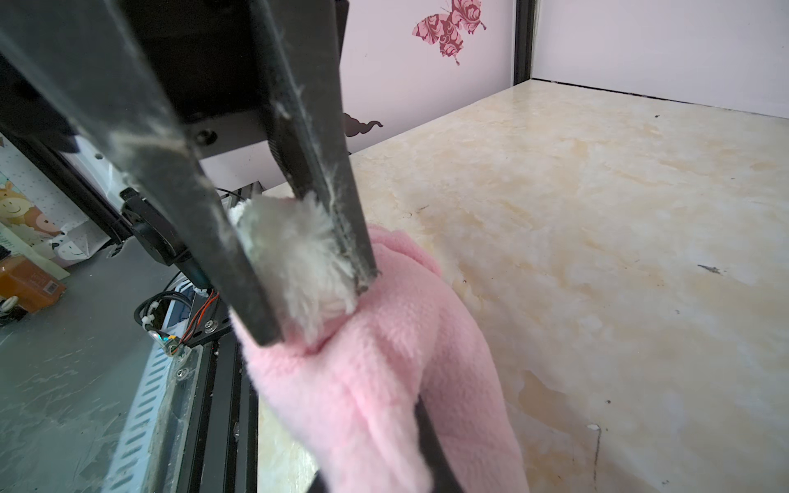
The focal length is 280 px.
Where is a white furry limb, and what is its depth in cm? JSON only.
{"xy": [300, 247], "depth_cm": 7.1}
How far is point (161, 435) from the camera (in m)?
0.252
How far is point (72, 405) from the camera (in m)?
0.302
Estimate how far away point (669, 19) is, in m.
0.453
